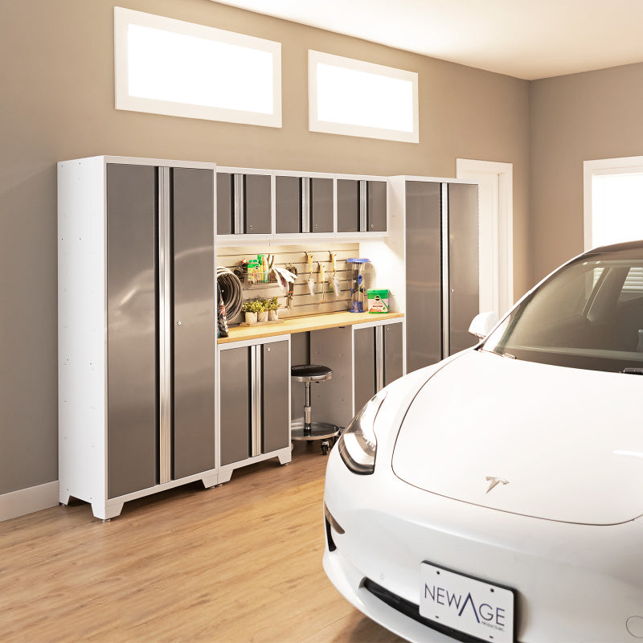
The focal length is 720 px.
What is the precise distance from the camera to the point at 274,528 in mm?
3287

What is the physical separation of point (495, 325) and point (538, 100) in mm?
4875

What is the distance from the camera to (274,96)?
4.70 meters

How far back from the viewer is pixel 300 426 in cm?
490

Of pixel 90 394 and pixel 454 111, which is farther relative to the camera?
pixel 454 111

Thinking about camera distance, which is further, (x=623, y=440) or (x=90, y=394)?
(x=90, y=394)

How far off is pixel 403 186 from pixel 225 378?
1.98 meters

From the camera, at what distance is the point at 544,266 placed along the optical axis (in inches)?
277

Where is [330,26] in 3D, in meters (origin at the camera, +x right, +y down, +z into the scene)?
(0.06, -2.02, 4.93)

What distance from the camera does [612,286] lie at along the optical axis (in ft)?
8.38

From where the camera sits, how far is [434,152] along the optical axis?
596cm

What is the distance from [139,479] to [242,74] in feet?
8.47

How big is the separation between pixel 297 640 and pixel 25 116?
272 centimetres

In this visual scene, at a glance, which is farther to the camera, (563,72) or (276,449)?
(563,72)

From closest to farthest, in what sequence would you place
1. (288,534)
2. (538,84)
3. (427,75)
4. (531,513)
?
(531,513) → (288,534) → (427,75) → (538,84)

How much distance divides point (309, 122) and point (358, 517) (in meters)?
3.58

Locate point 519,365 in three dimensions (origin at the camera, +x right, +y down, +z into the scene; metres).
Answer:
(0.64, 0.14, 2.34)

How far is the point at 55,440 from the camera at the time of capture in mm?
3691

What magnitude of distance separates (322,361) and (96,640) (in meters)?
2.75

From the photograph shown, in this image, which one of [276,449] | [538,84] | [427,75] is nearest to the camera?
[276,449]

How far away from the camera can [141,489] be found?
356 cm

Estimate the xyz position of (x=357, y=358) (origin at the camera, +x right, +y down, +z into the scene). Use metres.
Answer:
(0.23, 0.24, 4.71)

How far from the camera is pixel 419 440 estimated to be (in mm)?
2010
